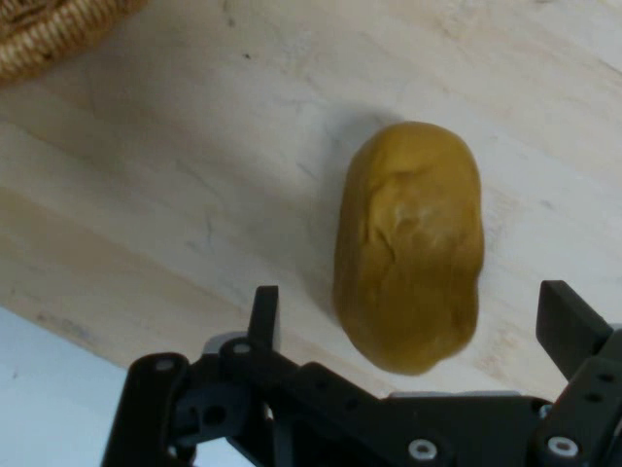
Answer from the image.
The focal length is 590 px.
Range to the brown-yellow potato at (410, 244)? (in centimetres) Maybe 20.2 cm.
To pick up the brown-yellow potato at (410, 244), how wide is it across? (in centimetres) Maybe 5.6 cm.
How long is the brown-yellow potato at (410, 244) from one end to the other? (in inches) I'd say 3.5 in.
